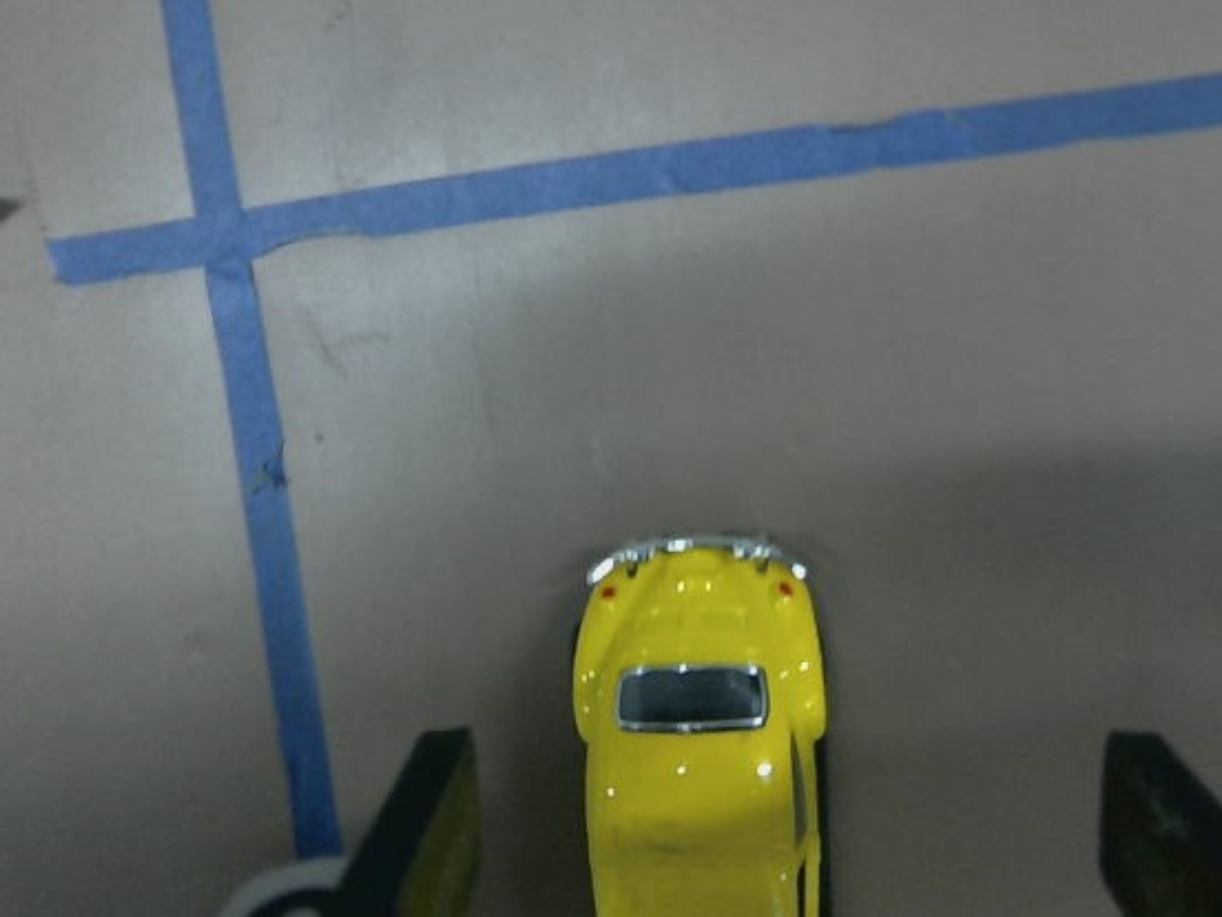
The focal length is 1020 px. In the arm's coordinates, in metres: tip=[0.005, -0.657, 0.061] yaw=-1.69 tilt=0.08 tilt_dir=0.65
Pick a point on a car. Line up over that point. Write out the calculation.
Car: at (698, 661)
Spot straight below the gripper: (777, 708)
Offset right in the picture ~ -0.014 m
Offset up in the picture ~ 0.007 m
Picture right, in the arm's axes = (cos(yaw), sin(yaw)) = (cos(-1.69), sin(-1.69)) = (-0.119, -0.993)
Picture up, in the arm's axes = (-sin(yaw), cos(yaw)) = (0.993, -0.119)
Move = offset right * picture right + offset up * picture up = -0.014 * (-0.119, -0.993) + 0.007 * (0.993, -0.119) = (0.009, 0.013) m
Target = tip + move = (0.005, -0.657) + (0.009, 0.013) = (0.014, -0.644) m
Length of the move = sqrt(0.009**2 + 0.013**2) = 0.016 m
Lined up before the move (within 0.02 m)? 0.016 < 0.02, so yes
